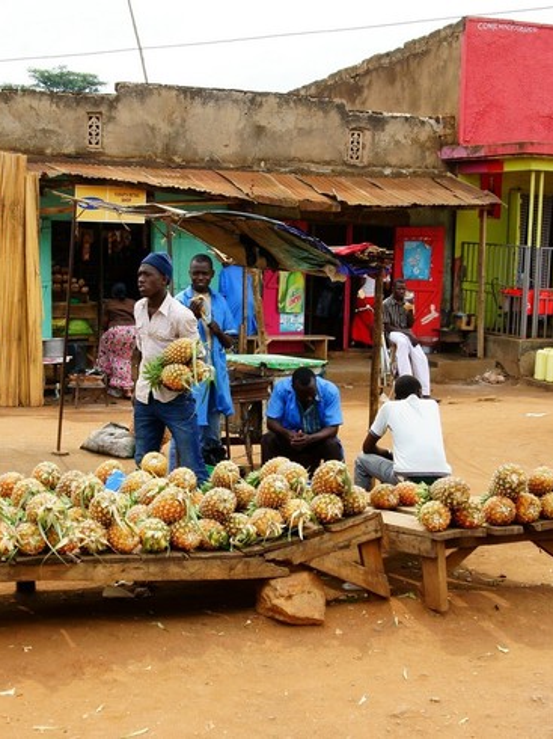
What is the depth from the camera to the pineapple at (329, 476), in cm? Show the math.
Edges: (311, 478), (351, 478)
Physical span across the view ≈ 22.2 cm
Apparent span = 351 − 311 = 40 px
Focal length ≈ 1100 px
Depth = focal length × physical span ÷ apparent span = 1100 × 22.2 ÷ 40 = 610.5 cm
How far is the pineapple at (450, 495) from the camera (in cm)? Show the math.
Edges: (429, 493), (471, 493)
Physical span across the view ≈ 23.1 cm
Apparent span = 471 − 429 = 42 px
Depth = focal length × physical span ÷ apparent span = 1100 × 23.1 ÷ 42 = 605.0 cm
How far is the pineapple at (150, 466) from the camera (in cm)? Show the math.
Edges: (134, 463), (168, 463)
Physical span across the view ≈ 20.8 cm
Apparent span = 168 − 134 = 34 px
Depth = focal length × physical span ÷ apparent span = 1100 × 20.8 ÷ 34 = 672.9 cm
